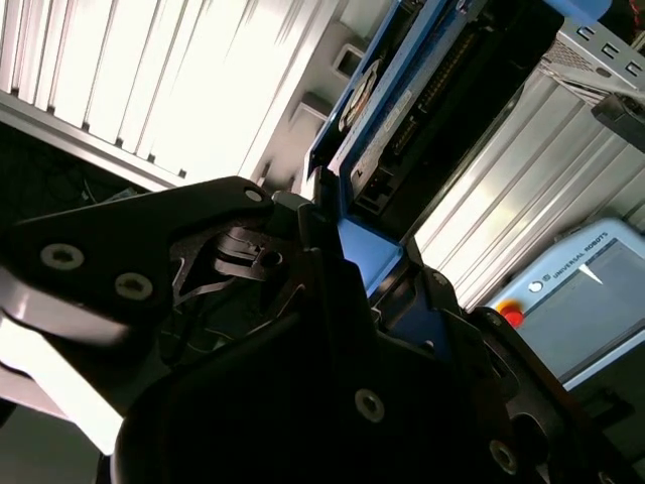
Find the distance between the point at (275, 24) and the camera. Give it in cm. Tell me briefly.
The point at (275, 24) sits about 40.2 cm away.

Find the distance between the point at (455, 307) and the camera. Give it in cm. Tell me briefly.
The point at (455, 307) sits about 11.8 cm away.

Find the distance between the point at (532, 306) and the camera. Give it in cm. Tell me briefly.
The point at (532, 306) sits about 53.5 cm away.

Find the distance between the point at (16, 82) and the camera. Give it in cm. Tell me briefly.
The point at (16, 82) sits about 43.5 cm away.

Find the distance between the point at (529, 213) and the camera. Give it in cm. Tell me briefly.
The point at (529, 213) sits about 50.6 cm away.

